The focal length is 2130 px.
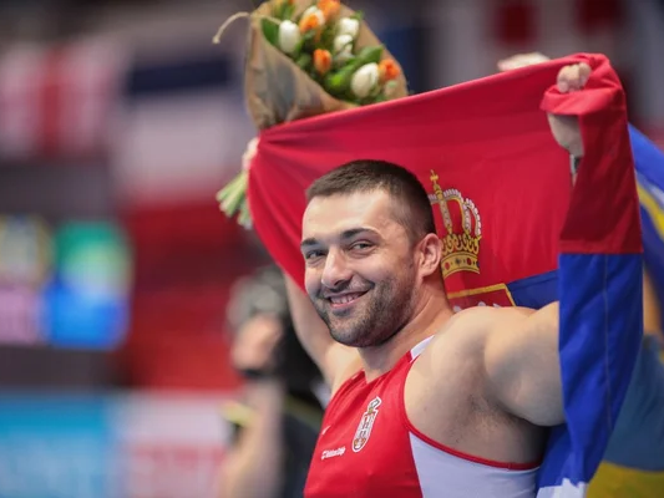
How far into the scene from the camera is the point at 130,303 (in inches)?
768

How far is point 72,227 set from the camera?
1955 centimetres

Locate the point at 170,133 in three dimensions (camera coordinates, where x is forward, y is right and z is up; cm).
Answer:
(1861, -142, 101)

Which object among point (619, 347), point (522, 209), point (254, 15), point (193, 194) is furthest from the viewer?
point (193, 194)

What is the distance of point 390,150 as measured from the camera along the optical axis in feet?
17.2

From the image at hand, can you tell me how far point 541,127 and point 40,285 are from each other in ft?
51.4

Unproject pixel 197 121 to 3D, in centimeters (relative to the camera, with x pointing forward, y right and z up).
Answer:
(1833, -116, 110)

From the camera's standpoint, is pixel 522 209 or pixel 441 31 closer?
pixel 522 209

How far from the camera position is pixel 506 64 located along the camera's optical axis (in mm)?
5706

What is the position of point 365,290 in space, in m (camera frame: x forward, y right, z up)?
(4.60, 0.07, -0.09)

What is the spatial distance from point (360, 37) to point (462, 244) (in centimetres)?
127

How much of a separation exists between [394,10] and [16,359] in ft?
20.3

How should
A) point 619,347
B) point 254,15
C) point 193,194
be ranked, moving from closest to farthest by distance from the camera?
point 619,347
point 254,15
point 193,194

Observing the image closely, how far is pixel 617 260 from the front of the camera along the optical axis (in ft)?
12.5

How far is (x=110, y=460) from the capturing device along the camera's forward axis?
48.7 ft

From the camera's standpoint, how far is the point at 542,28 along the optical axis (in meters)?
14.9

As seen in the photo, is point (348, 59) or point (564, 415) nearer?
point (564, 415)

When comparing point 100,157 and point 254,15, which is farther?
point 100,157

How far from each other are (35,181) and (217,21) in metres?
2.84

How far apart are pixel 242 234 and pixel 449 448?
14035 millimetres

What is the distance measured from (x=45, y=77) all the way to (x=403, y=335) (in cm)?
1496

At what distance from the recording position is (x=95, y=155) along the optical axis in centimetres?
1947

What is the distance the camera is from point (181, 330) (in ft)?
62.7
